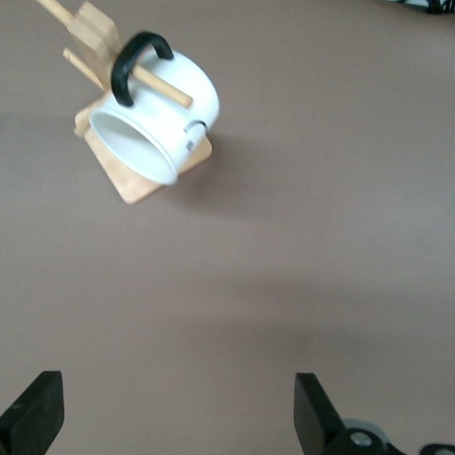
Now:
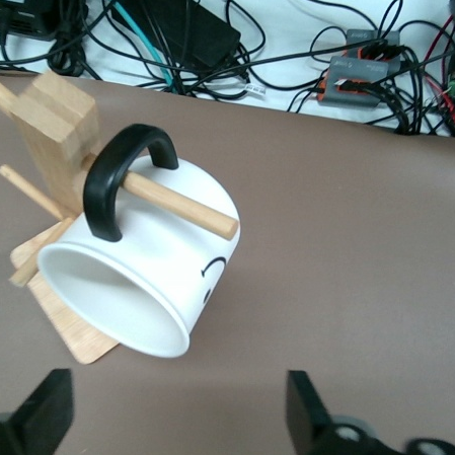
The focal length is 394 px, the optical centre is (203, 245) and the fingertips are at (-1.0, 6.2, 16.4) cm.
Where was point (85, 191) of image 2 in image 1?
[112, 76]
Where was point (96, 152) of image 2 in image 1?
[119, 51]
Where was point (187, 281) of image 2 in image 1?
[174, 135]
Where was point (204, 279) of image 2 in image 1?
[187, 134]
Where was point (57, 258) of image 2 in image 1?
[100, 119]
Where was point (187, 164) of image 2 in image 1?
[180, 56]
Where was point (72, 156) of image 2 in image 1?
[103, 56]
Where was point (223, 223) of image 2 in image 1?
[183, 99]
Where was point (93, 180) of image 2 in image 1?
[116, 69]
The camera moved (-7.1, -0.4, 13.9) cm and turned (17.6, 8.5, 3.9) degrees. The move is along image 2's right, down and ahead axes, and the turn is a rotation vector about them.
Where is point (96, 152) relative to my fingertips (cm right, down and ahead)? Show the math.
Match in image 1: (119, 51)
Lens distortion: small, but the point shifts too little to triangulate reliably
Depth ≈ 18.8 cm
Right of the camera = (x - centre x) × depth / focal length = (96 - 203) × 18.8 / 394 = -5.1 cm
Down from the camera = (y - centre y) × depth / focal length = (152 - 245) × 18.8 / 394 = -4.4 cm
Offset = (right, down, depth) - fingertips = (-5.1, -4.4, 18.8) - (-1.0, 6.2, 16.4) = (-4.1, -10.6, 2.4) cm
Between the fingers? no
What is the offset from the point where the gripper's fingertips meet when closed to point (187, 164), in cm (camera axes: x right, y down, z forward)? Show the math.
Match in image 1: (180, 56)
Lens distortion: small
With the camera's turn undone = (180, 56) rotated by (-17.6, -8.5, -3.9) degrees = (117, 191)
Disparity in x = 117 - 187 = -70 px
Pixels from centre = 117 - 203 = -86 px
Depth = (focal length × move right - pixels from centre × move ahead) / disparity = (394 × (-7.1) - (-86) × 13.9) / (-70) = (-2797.4 - (-1195.4)) / (-70) = -1602 / (-70) = 22.9 cm
Right of the camera = (x - centre x) × depth / focal length = (187 - 203) × 22.9 / 394 = -0.9 cm
Down from the camera = (y - centre y) × depth / focal length = (164 - 245) × 22.9 / 394 = -4.7 cm
Offset = (right, down, depth) - fingertips = (-0.9, -4.7, 22.9) - (-1.0, 6.2, 16.4) = (0.1, -10.9, 6.5) cm
Between the fingers? no
